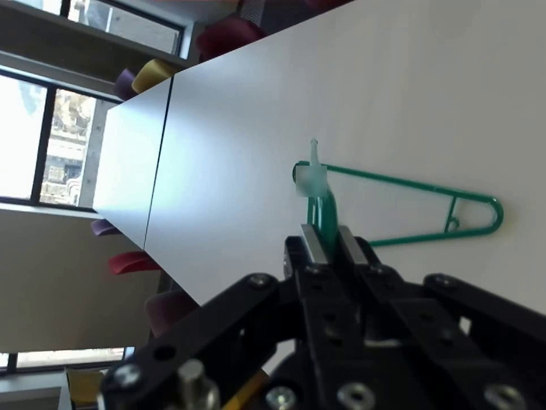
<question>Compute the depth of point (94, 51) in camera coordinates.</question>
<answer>~284.4 centimetres.</answer>
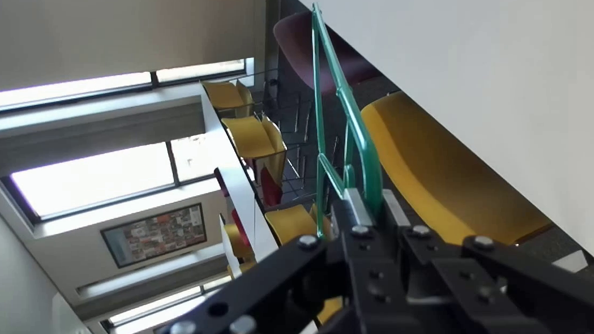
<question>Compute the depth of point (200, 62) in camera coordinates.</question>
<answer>~355.5 centimetres.</answer>
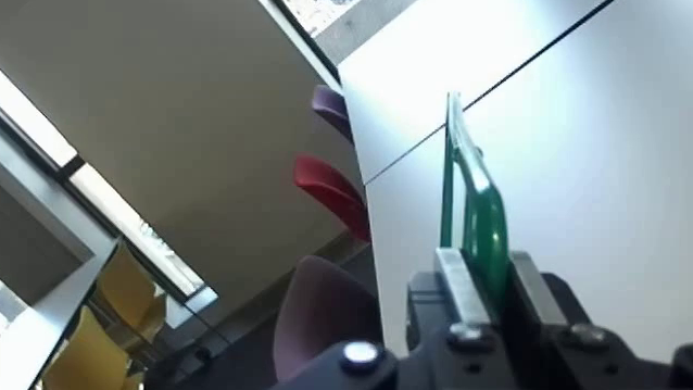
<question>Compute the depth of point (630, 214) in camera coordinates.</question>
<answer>~95.1 centimetres.</answer>
